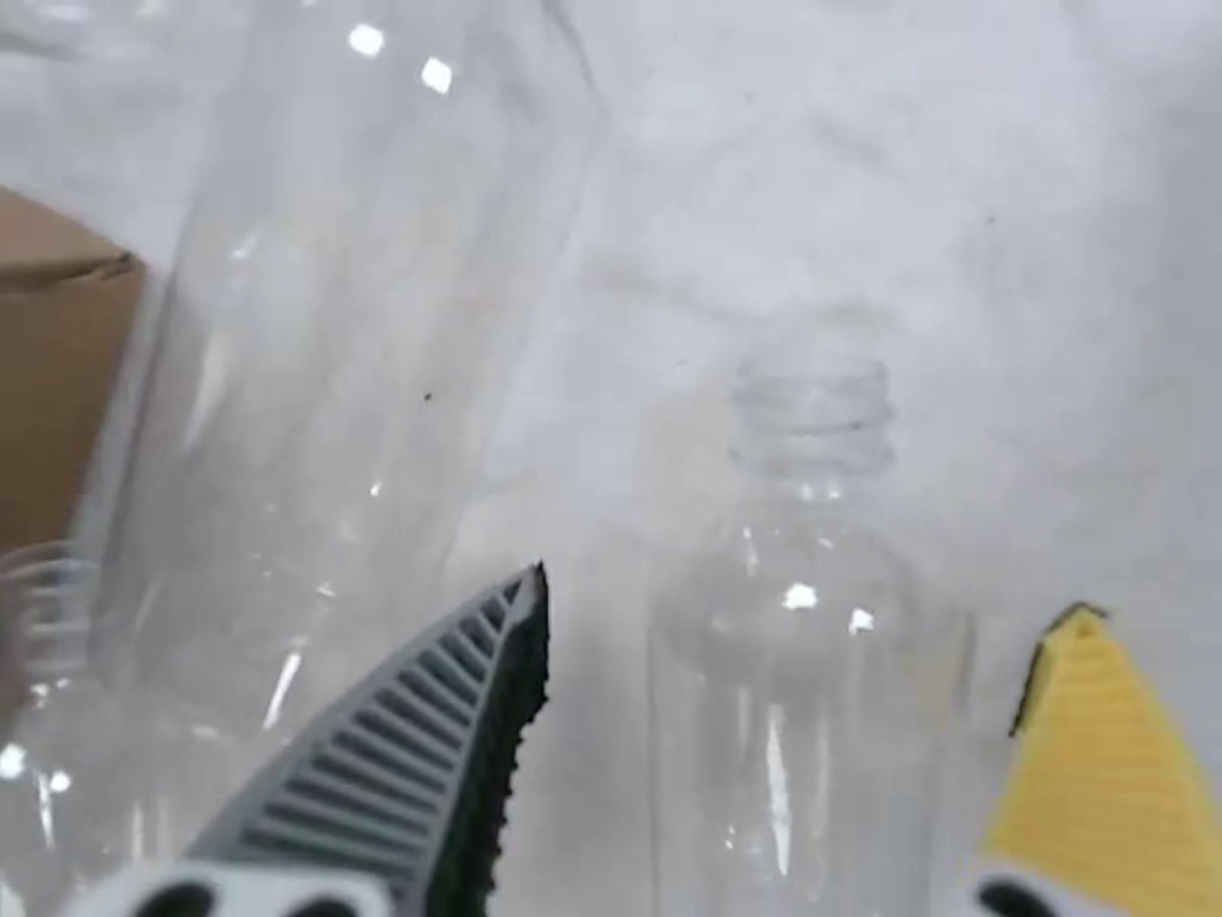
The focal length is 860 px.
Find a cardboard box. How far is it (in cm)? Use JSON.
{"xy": [69, 285], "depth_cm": 12.8}
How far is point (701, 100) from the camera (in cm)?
12.2
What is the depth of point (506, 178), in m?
0.13
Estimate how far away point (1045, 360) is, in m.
0.12
